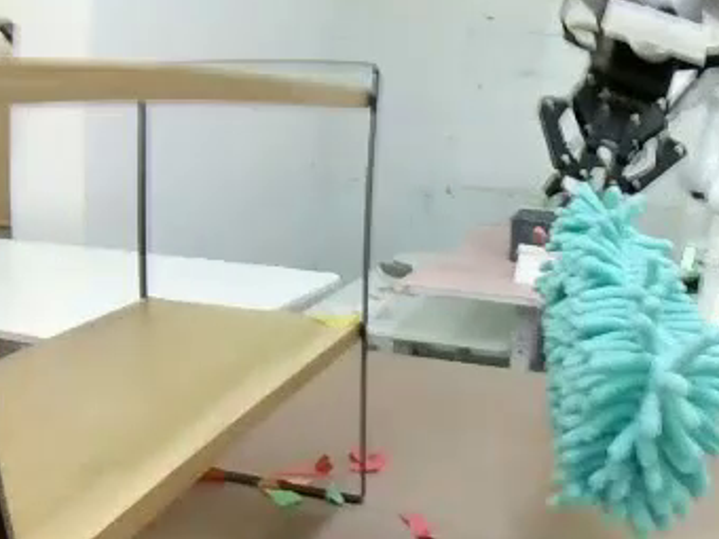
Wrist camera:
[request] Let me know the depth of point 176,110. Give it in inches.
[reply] The depth is 93.2 in.
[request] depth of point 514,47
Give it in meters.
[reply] Its depth is about 3.324 m.
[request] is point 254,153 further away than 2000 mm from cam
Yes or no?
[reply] Yes
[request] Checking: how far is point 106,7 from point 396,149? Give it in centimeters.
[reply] 182.8 cm
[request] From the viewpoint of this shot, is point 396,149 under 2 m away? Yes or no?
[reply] No
